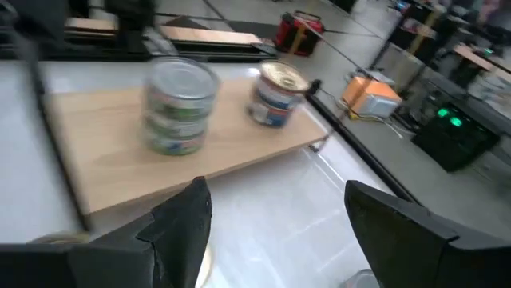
Is the gripper going to be short of the green-labelled tuna tin at (x=184, y=84) even after moving 33 cm in the direction it points? Yes or no?
No.
What lateral offset do the fingertips have to make up to be aligned with the green-labelled tuna tin at (x=184, y=84)? (Unit: cm)
Maybe 9.5 cm to the left.
From the tips of the fingers, how far is it to the gold lid? (Unit: cm)
33.7 cm in a straight line.
